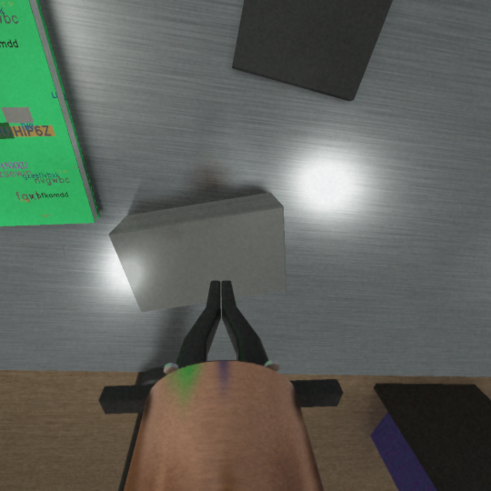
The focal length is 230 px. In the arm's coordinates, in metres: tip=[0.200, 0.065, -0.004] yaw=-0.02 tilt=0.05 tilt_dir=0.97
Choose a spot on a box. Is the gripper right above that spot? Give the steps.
Box: pixel (203, 250)
Where the gripper would land: (218, 244)
Error right in the image ≈ -0.013 m
Error up in the image ≈ -0.005 m
Image right, in the arm's axes = (cos(yaw), sin(yaw)) = (cos(-0.02), sin(-0.02)) = (1.000, -0.020)
Image up, in the arm's axes = (-sin(yaw), cos(yaw)) = (0.020, 1.000)
Move = error right × image right + error up × image up = -0.013 × (1.000, -0.020) + (-0.005) × (0.020, 1.000) = (-0.013, -0.005) m
Target = tip + move = (0.200, 0.065) + (-0.013, -0.005) = (0.187, 0.060) m
Length of the move = √((-0.013)² + (-0.005)²) = 0.014 m
Lined up (within 0.02 m)? 0.014 < 0.02, so yes
